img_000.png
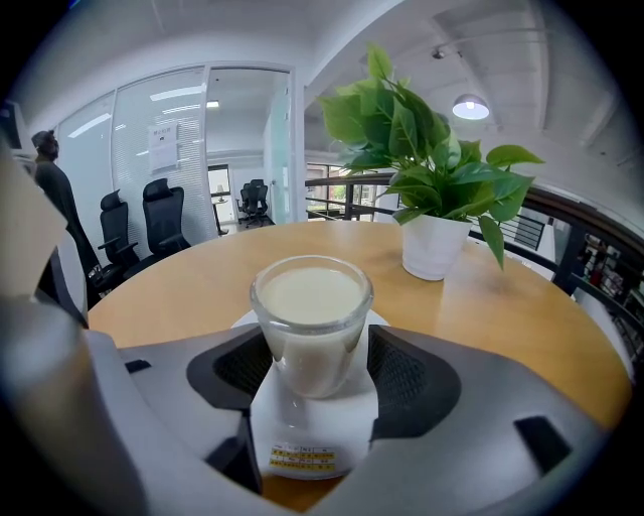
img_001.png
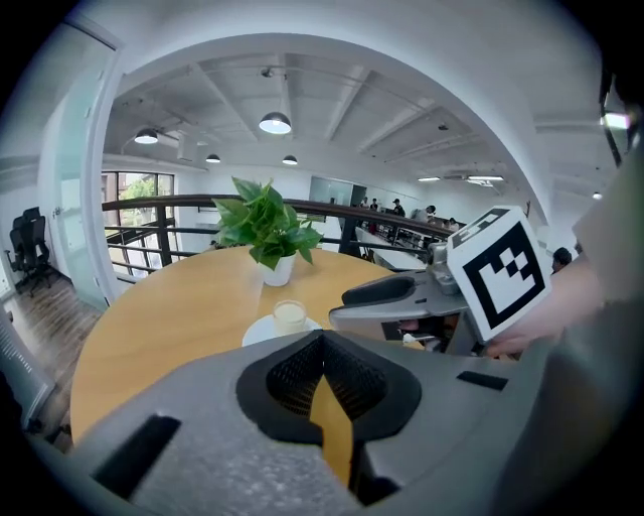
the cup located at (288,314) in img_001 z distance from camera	0.220 metres.
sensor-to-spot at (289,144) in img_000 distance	1.488 metres.
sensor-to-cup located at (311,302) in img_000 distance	0.065 metres.
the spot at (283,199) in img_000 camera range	1.982 metres.
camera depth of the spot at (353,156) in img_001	5.397 metres.
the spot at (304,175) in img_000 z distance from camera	1.651 metres.
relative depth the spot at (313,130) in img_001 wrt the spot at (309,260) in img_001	3.839 metres.
